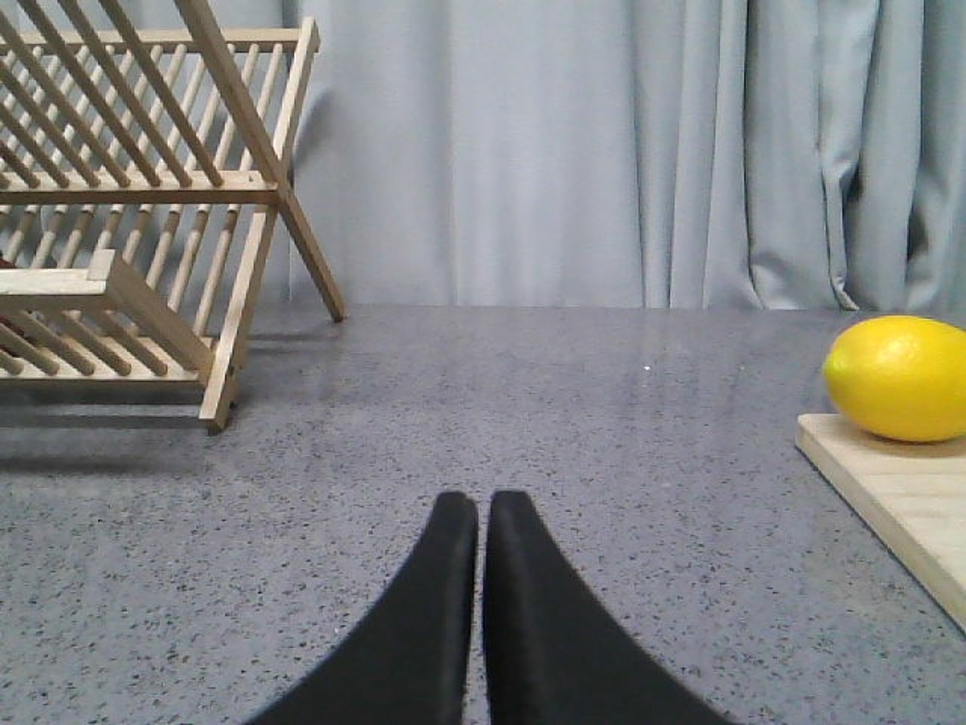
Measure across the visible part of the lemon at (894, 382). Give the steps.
Physical span ≈ 6.2 cm
Opposite edges: (894, 316), (894, 438)
Span in the image = 438 - 316 = 122 px
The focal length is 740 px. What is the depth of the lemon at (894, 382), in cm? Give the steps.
Depth = focal length * physical span / span in the image = 740 * 6.2 / 122 = 37.6 cm
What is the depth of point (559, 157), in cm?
73.8
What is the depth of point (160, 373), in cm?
45.1
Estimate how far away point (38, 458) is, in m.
0.432
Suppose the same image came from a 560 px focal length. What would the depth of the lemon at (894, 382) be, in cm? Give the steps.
Depth = focal length * physical span / span in the image = 560 * 6.2 / 122 = 28.5 cm
